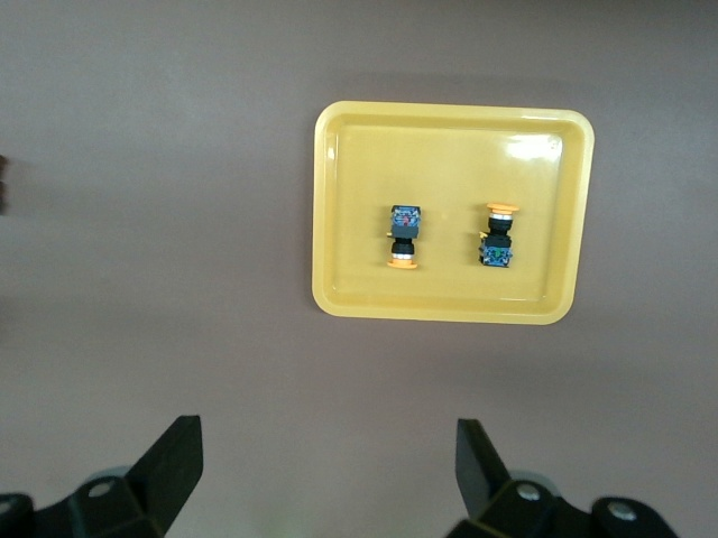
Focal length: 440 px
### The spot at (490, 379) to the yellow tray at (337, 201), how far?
Approx. 32.1 cm

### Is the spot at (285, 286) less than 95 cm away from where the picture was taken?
Yep

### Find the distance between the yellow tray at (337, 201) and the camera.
Approx. 56.1 cm

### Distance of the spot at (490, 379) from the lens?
Approx. 59.8 cm

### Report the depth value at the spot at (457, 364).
Approx. 59.6 cm

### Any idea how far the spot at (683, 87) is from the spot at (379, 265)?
Approx. 43.0 cm

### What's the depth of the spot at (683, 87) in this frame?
Approx. 52.4 cm

